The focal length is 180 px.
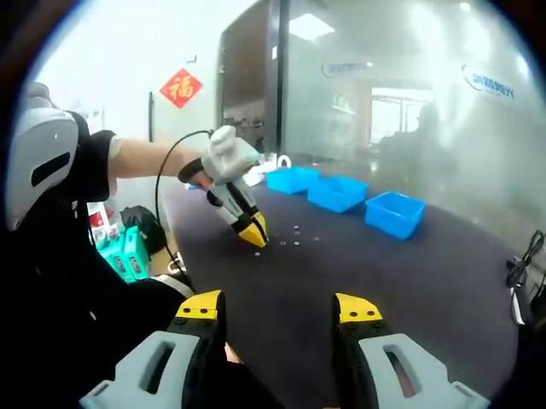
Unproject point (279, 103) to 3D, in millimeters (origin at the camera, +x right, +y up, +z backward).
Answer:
(-17, 639, -948)

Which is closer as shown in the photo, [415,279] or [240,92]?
[415,279]

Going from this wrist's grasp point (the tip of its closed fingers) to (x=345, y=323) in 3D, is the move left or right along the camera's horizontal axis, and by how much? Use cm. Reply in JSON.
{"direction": "right", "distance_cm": 1.9}

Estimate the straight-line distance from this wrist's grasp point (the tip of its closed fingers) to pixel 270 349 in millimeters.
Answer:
92

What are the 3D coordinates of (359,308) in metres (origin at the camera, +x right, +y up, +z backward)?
(0.042, -0.053, -0.081)

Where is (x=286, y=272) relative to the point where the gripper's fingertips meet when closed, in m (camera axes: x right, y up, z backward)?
(-0.006, -0.035, -0.125)

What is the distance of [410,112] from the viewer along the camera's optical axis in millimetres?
455

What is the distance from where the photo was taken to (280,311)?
0.190m

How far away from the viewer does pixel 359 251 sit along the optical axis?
11.34 inches

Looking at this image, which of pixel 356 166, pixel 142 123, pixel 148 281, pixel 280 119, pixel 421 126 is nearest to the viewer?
pixel 148 281

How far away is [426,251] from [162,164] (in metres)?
0.509

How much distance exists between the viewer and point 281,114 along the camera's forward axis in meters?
0.986

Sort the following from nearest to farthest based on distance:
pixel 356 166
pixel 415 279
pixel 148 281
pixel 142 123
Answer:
pixel 415 279
pixel 148 281
pixel 356 166
pixel 142 123

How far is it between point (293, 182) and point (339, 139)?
1.231ft

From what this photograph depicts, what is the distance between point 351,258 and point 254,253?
6.29 inches

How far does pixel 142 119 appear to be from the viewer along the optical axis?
3.808 feet

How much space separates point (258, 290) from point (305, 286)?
0.064 m

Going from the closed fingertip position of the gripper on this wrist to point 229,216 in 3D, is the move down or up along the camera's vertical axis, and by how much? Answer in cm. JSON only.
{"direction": "up", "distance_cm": 4.6}

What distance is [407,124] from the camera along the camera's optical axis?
487mm

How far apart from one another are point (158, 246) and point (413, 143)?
1977 millimetres

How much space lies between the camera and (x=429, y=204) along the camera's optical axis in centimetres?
50.5

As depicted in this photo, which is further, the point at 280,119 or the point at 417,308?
the point at 280,119

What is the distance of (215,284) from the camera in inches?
8.95

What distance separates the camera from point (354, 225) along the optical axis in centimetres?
37.4

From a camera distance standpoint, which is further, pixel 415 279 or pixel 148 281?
pixel 148 281

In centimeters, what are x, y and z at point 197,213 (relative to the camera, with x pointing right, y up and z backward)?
(-22.0, -0.9, -43.3)

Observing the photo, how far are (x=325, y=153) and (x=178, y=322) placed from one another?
885 millimetres
